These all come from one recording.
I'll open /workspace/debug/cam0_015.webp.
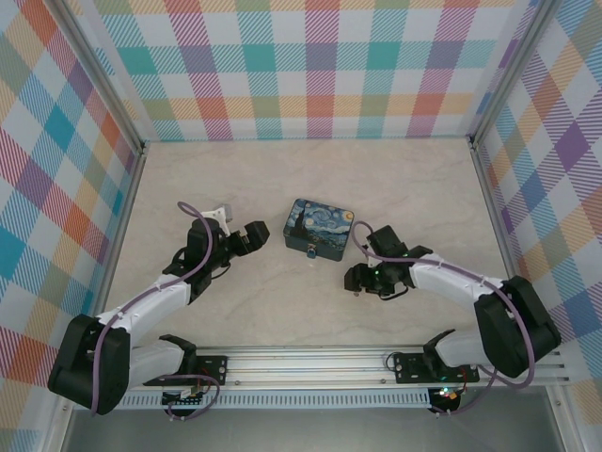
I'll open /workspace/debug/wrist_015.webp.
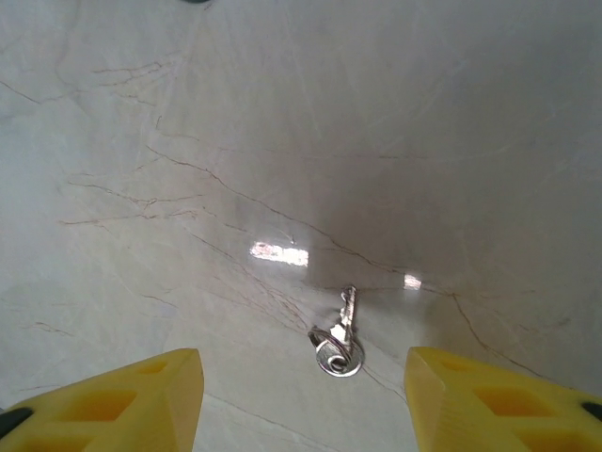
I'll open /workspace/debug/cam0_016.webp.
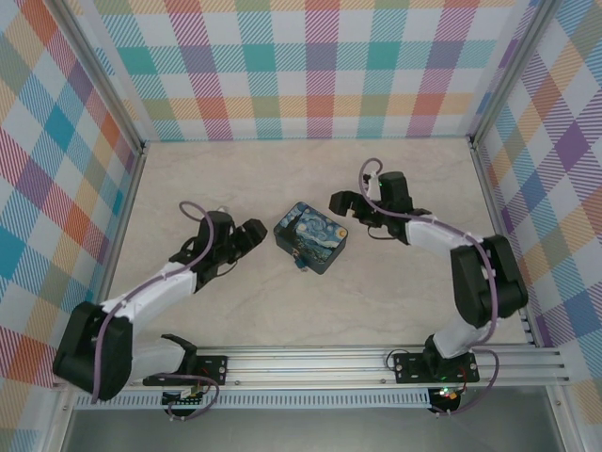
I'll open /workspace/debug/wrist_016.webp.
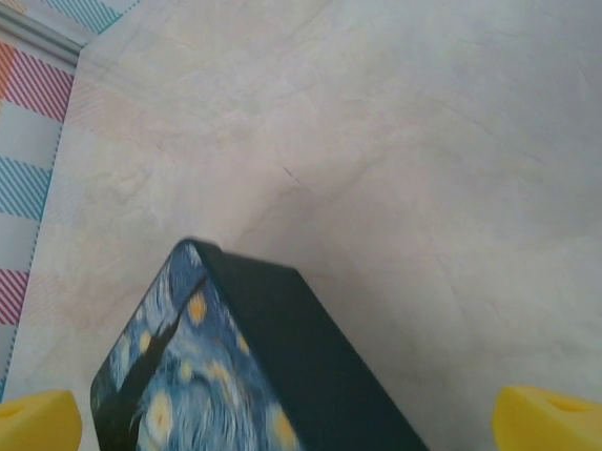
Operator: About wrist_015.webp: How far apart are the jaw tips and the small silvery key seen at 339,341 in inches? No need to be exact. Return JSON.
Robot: {"value_in": 1}
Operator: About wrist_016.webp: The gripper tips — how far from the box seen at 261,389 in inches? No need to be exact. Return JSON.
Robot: {"value_in": 2}
